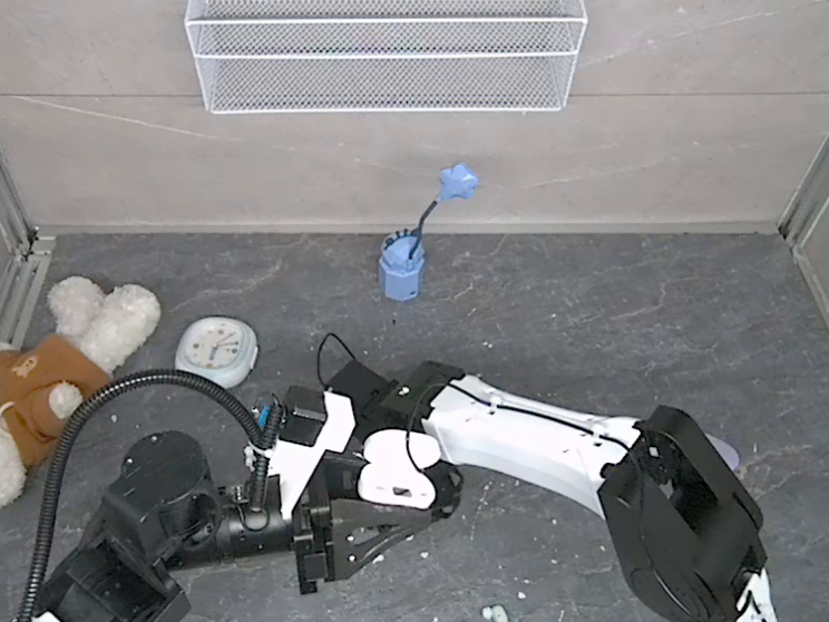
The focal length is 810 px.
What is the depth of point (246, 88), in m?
0.980
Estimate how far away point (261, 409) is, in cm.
55.4
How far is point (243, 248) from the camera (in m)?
1.215
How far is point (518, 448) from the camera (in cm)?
62.0
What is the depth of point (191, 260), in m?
1.197
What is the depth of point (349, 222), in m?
1.269
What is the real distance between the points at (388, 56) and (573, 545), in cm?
58.8
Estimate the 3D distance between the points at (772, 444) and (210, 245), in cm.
81.4
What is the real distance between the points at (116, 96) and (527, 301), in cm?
63.0
